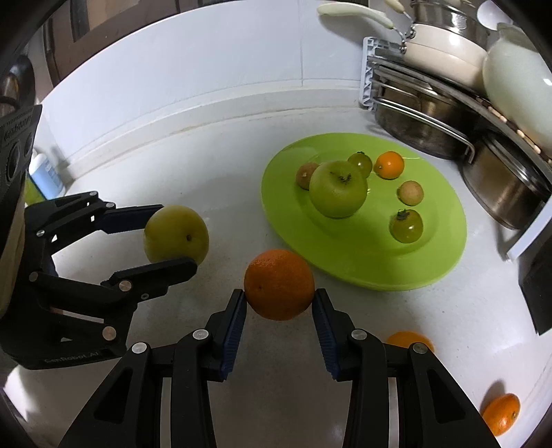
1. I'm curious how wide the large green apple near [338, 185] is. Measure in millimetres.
47 mm
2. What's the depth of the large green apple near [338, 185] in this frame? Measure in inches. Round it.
6 in
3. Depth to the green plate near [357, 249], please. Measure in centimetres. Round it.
16 cm
